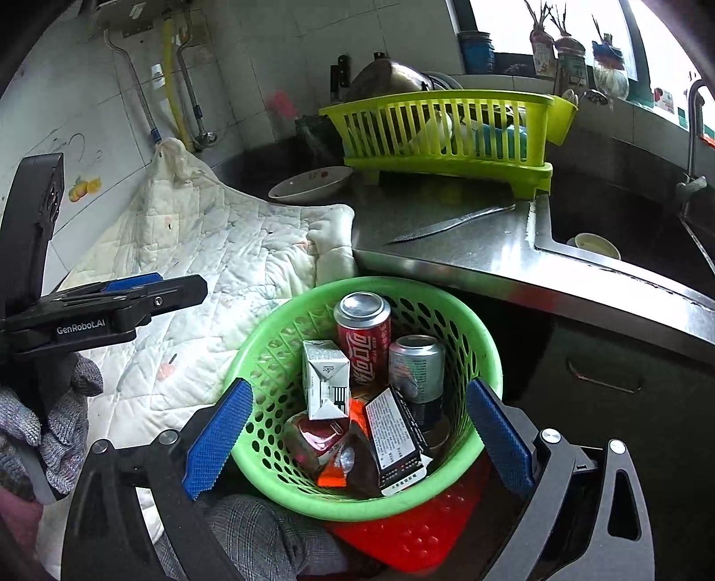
estimated 3D distance, the basket at <474, 322> to pixel <410, 429> (m) ... 0.119
depth of pixel <251, 151> (m) ... 0.712
camera range to pixel <534, 208> (m) ... 0.344
direct distance pixel <374, 271>–pixel <153, 152> (m) ... 0.696
the basket at <474, 322> observed depth (m) ... 0.252
pixel <153, 152> camera range (m) ... 0.504
